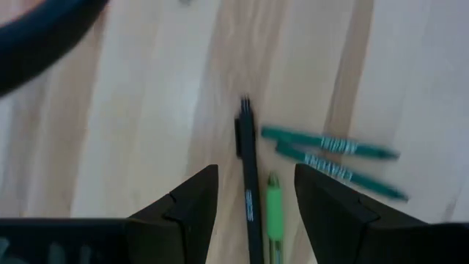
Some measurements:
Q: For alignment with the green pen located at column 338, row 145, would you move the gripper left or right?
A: Right.
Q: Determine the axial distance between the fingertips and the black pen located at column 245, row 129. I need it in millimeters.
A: 57 millimeters.
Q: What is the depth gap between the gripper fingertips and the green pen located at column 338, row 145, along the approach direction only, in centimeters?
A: 4.5 centimeters.
